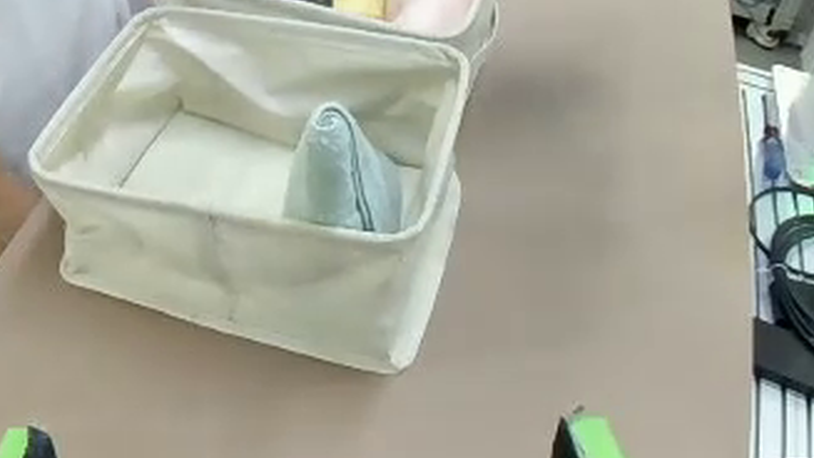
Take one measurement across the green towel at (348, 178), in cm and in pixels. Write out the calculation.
Actual size ≈ 6.7 cm
Opposite edges: (340, 228), (358, 125)
Size in pixels = √((358 − 340)² + (228 − 125)²) = 105 px
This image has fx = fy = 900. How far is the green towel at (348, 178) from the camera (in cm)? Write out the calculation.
Depth = focal length × actual size ÷ size in pixels = 900 × 6.7 ÷ 105 = 57.4 cm
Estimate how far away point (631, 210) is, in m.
0.75
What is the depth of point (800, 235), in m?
0.91
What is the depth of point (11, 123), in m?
0.82
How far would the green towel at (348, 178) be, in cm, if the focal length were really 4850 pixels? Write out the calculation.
Depth = focal length × actual size ÷ size in pixels = 4850 × 6.7 ÷ 105 = 309.5 cm
